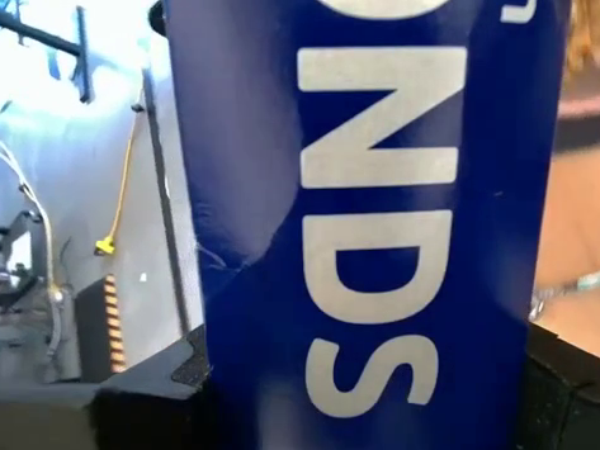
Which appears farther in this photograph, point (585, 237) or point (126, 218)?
point (126, 218)

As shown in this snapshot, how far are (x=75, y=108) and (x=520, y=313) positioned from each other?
3.31 metres

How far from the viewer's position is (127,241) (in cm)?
229.3

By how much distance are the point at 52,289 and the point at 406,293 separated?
9.837ft

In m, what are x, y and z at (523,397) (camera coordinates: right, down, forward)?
(0.037, 0.029, 0.066)

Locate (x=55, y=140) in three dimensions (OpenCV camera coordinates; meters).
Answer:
(-1.765, -0.613, 3.024)

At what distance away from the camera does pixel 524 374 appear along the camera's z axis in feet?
0.22

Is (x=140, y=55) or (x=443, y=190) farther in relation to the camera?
(x=140, y=55)

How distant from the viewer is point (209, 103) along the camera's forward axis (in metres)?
0.06

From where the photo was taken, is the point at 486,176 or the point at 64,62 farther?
the point at 64,62

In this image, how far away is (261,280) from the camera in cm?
6.1

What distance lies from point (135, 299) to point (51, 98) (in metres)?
1.90

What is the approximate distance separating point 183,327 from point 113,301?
0.60 m

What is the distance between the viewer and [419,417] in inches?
2.62

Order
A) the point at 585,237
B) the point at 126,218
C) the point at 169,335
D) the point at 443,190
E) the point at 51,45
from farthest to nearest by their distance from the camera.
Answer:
the point at 51,45, the point at 126,218, the point at 169,335, the point at 585,237, the point at 443,190

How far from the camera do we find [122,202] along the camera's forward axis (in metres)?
2.36

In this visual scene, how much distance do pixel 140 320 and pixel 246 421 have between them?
2293 millimetres

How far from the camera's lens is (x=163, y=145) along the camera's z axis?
7.121 feet

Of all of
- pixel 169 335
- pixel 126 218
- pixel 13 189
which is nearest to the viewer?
pixel 169 335

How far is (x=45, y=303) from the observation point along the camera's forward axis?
8.573 ft

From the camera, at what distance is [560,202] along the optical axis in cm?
32.9

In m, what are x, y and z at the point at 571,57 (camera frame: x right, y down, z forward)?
(0.221, -0.136, 0.323)

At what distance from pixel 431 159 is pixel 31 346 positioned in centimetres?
313.1
